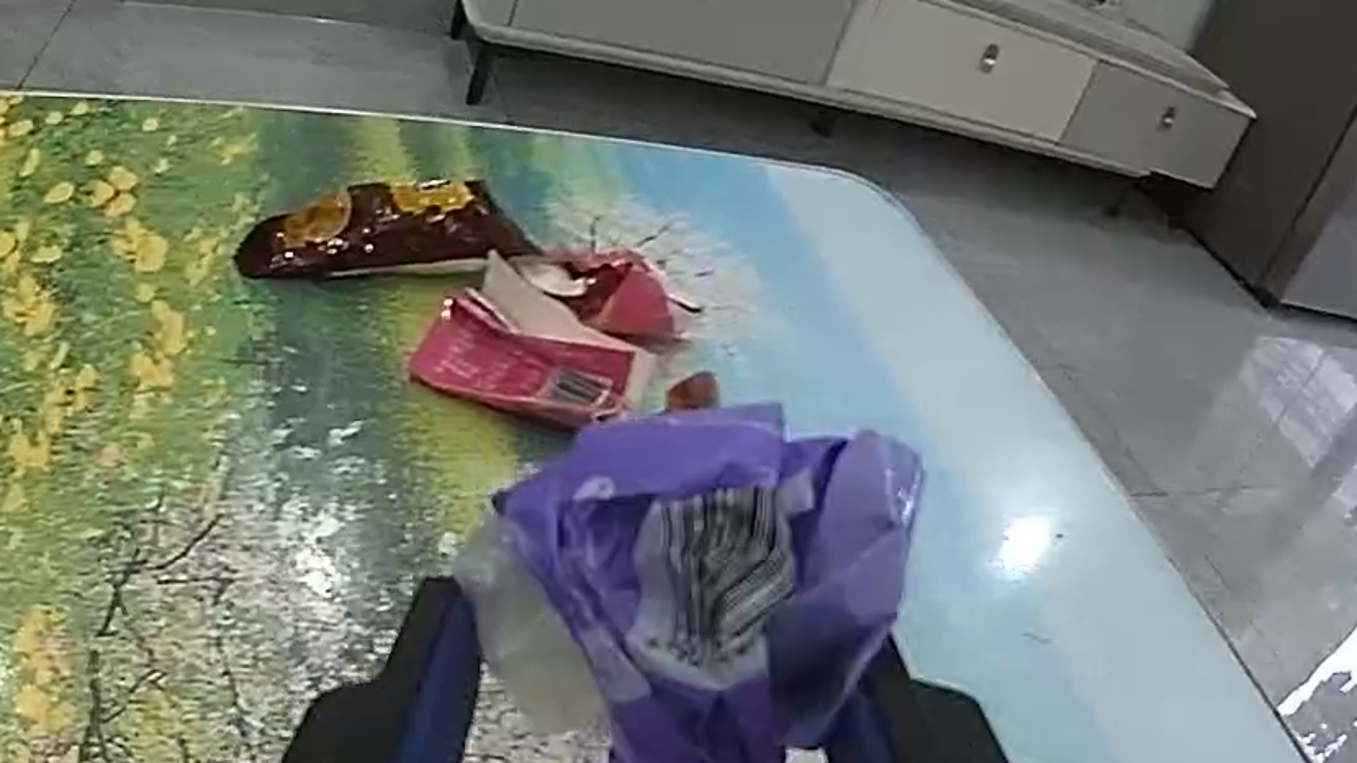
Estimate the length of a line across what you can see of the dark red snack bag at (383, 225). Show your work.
Actual size ≈ 10.0 cm
Endpoints: (245, 237), (506, 216)
Size in the image = √((506 - 245)² + (237 - 216)²) = 262 px
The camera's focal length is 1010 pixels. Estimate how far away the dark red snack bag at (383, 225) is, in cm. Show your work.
Distance = focal length · actual size / size in the image = 1010 · 10.0 / 262 = 38.5 cm
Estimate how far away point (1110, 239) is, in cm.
208.1
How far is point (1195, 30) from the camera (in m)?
2.27
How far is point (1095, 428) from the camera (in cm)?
140.5
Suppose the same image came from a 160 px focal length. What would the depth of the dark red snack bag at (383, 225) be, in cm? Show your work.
Distance = focal length · actual size / size in the image = 160 · 10.0 / 262 = 6.1 cm
